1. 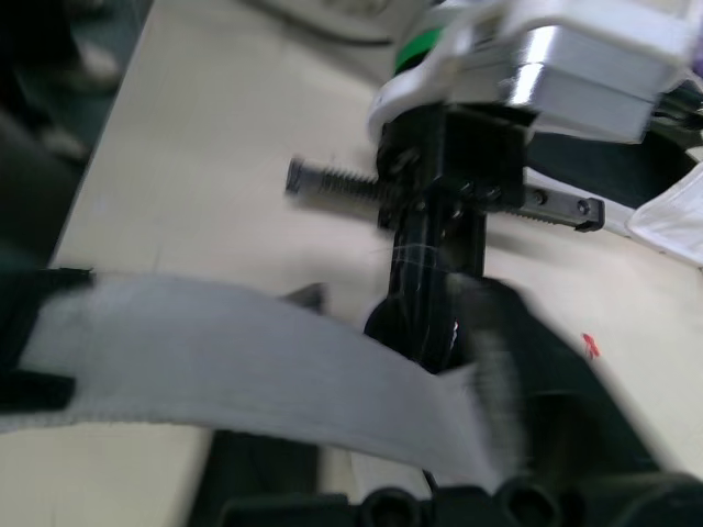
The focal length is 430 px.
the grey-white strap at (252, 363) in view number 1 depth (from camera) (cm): 7.3
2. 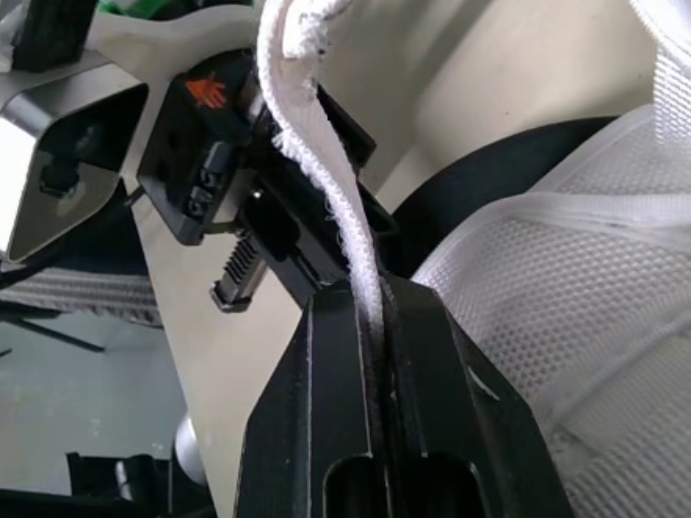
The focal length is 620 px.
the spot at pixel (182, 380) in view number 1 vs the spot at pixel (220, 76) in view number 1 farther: spot at pixel (220, 76) in view number 1
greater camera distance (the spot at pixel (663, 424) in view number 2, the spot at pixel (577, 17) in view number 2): spot at pixel (577, 17) in view number 2
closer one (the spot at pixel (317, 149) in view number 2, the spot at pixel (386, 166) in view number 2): spot at pixel (317, 149) in view number 2
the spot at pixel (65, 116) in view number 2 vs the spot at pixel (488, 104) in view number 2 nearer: spot at pixel (65, 116) in view number 2
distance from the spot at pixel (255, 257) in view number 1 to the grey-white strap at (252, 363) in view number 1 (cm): 10.1
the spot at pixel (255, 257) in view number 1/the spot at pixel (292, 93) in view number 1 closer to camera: spot at pixel (255, 257) in view number 1
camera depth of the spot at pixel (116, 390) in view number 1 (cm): 6.4
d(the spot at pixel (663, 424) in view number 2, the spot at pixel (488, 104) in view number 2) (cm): 10.4
